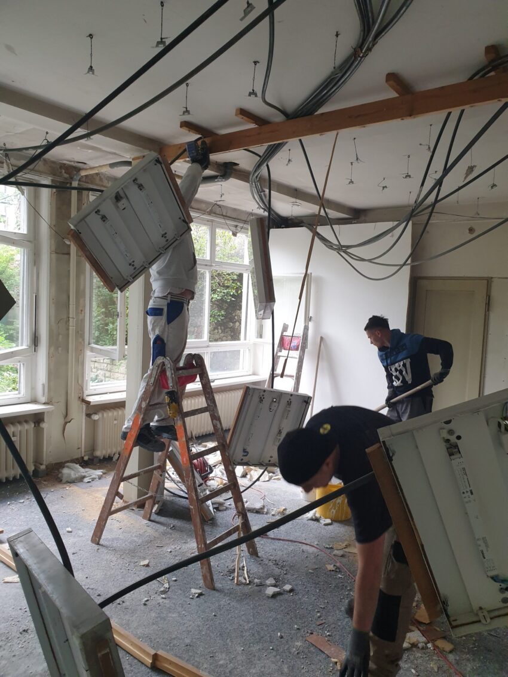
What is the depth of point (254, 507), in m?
4.132
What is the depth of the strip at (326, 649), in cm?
247.8
